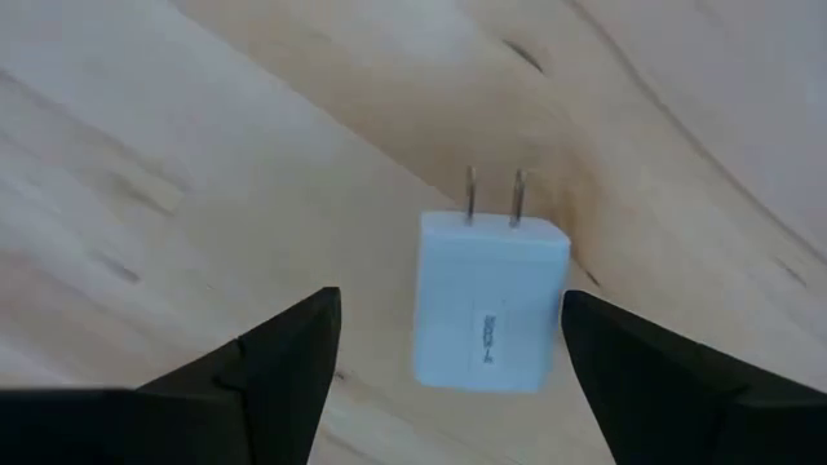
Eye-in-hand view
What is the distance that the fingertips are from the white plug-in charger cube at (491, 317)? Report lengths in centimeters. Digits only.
1.1
